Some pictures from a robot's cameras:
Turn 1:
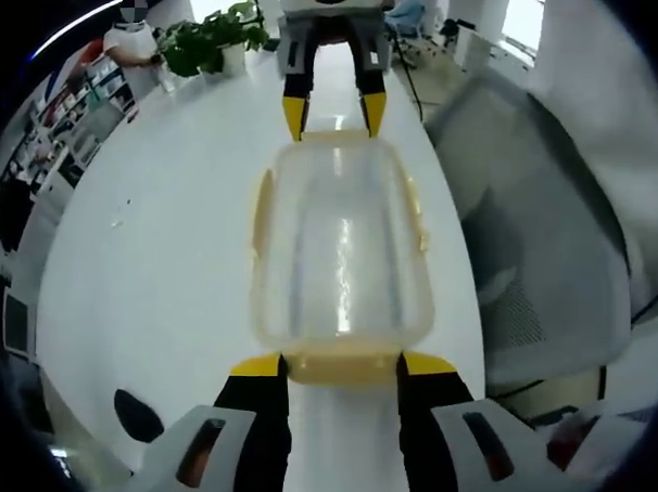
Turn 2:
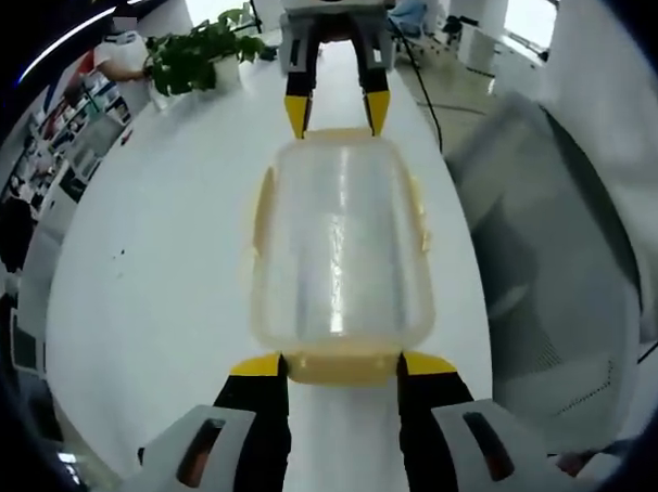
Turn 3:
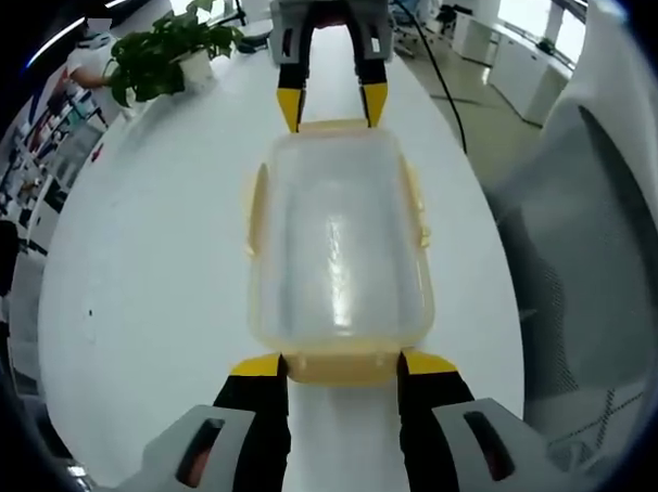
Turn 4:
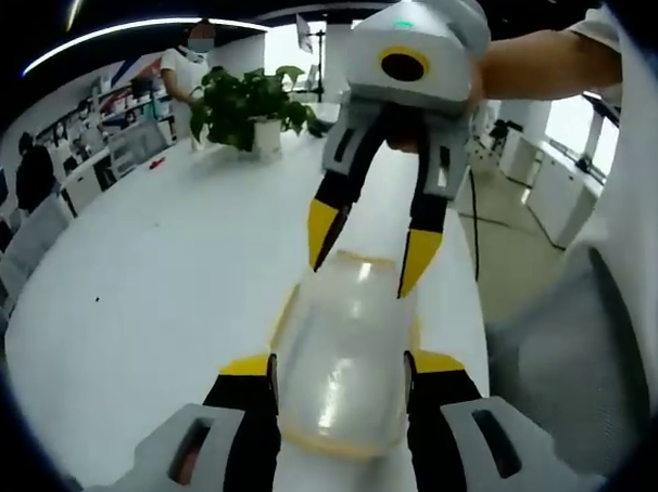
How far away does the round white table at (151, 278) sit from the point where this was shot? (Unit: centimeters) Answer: Approximately 28.9cm.
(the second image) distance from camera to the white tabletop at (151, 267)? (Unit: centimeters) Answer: Looks like 29.4cm.
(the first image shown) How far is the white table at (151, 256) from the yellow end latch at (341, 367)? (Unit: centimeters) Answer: Estimated: 33.1cm.
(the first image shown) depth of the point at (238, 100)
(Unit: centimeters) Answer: It's roughly 46.5cm from the lens.
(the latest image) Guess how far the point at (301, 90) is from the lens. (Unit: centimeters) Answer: It's 183.2cm away.
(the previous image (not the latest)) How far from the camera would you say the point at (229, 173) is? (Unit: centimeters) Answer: Approximately 27.5cm.
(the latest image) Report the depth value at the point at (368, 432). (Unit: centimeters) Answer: Maybe 16.0cm.
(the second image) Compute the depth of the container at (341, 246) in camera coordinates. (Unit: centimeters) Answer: Looks like 20.9cm.
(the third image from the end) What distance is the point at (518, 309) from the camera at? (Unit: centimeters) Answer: Approximately 20.0cm.
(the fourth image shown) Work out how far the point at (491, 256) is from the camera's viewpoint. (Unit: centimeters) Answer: Around 144.7cm.
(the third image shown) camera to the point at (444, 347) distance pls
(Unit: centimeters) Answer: Close to 16.8cm.
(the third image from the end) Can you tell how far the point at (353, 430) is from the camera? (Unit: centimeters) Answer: That's 18.2cm.
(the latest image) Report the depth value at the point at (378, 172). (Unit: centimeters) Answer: Estimated at 55.4cm.
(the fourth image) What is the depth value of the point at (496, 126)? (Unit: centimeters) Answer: Close to 255.0cm.
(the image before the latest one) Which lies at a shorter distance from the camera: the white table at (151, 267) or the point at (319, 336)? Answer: The point at (319, 336) is closest.
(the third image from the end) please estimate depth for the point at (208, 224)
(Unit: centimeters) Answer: The point at (208, 224) sits about 31.5cm away.
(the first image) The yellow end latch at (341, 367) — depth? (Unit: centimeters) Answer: About 10.9cm.
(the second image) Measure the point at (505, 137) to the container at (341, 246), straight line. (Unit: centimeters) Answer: That's roughly 27.7cm.
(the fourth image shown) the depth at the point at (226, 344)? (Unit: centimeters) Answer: Close to 22.7cm.
